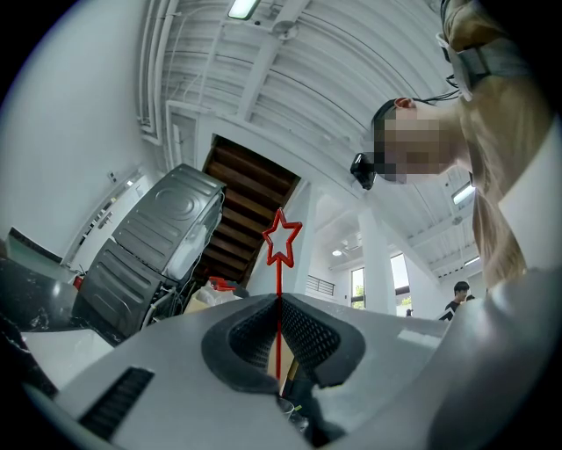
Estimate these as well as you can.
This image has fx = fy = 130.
depth from camera for the point at column 299, row 167
Answer:
1.48 m.
Would the point at column 203, row 278 be more than 4 m from the camera in this shot?
Answer:
Nope.
Guess how far the point at column 315, row 246 is from the lens.
Answer:
5.43 m.
Depth estimate for the point at column 332, row 194, please.
Answer:
1.65 m.
The point at column 315, row 214 further away than the point at column 299, row 305?
Answer:
Yep.
Could you tell me how far apart the point at column 299, row 167 and the point at column 315, row 246 really are?
Answer:
4.42 m.
Say the depth of the point at column 244, row 322.
Answer:
0.07 m.
